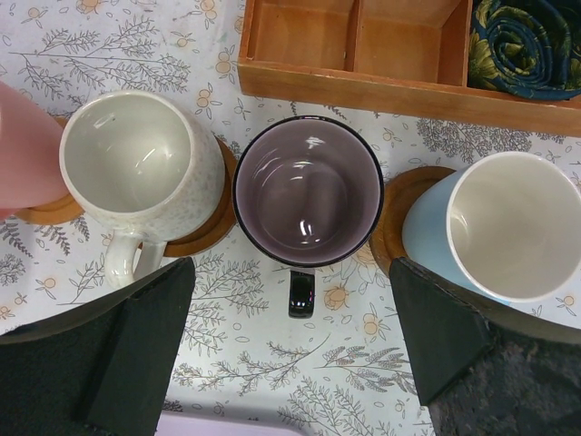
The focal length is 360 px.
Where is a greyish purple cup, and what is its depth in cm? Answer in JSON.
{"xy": [307, 190], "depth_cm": 28.9}
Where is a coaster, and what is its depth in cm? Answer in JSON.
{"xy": [404, 190], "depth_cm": 29.4}
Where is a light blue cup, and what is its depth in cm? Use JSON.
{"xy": [495, 227], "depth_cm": 25.9}
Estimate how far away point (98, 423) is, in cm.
7.9
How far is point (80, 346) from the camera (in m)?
0.071
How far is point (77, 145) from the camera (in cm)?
20.9
